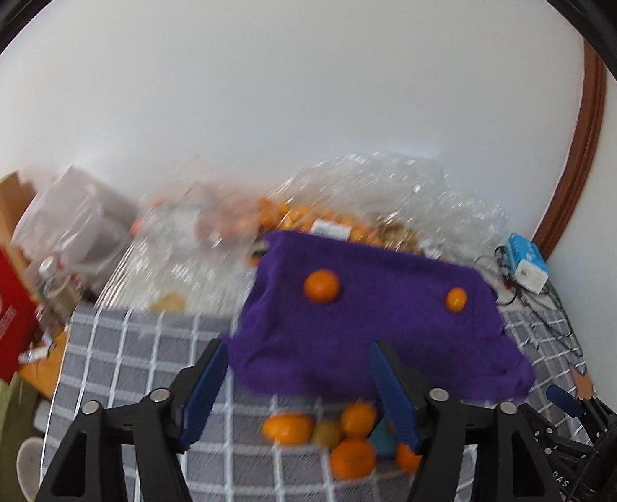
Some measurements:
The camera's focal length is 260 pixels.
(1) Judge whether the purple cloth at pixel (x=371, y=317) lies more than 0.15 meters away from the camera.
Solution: yes
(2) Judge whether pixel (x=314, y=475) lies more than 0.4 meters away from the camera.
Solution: no
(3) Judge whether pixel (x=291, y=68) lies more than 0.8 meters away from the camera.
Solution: no
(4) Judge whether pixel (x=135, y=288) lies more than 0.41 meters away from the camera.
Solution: no
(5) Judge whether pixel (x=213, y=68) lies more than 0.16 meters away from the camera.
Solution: yes
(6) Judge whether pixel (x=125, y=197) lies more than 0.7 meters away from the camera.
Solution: no
